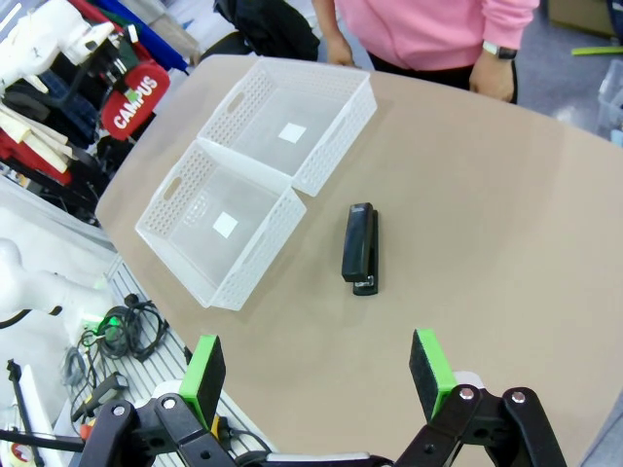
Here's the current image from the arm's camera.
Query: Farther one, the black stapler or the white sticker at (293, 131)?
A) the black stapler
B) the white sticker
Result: B)
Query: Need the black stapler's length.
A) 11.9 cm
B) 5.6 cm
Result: A)
